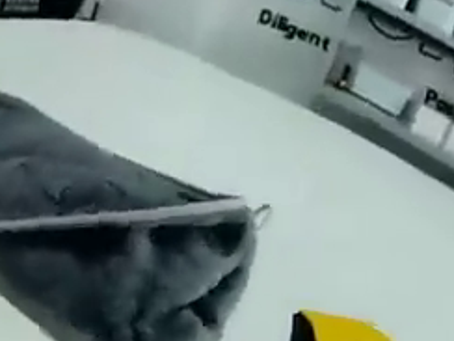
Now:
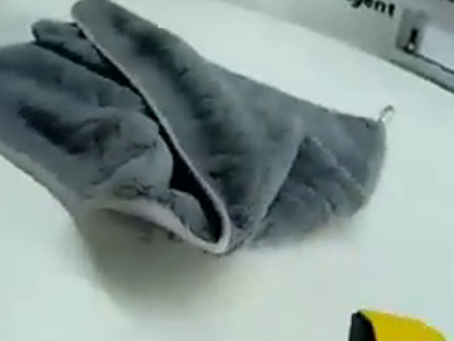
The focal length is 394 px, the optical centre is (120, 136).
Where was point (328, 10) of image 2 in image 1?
[259, 40]
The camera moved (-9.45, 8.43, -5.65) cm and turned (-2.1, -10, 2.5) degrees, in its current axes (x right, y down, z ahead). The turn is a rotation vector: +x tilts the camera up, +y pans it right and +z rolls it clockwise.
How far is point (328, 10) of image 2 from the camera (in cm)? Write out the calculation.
Match in image 1: (259, 40)
Lens distortion: too large to triangulate
Depth ≈ 240.1 cm
